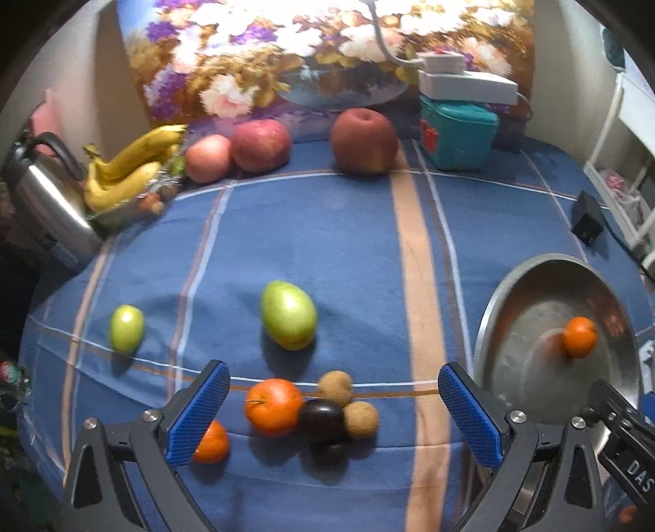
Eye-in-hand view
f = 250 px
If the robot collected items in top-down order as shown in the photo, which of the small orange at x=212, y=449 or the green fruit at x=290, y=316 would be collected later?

the small orange

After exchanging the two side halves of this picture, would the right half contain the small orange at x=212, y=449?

yes

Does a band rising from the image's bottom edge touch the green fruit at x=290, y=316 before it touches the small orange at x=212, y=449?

no

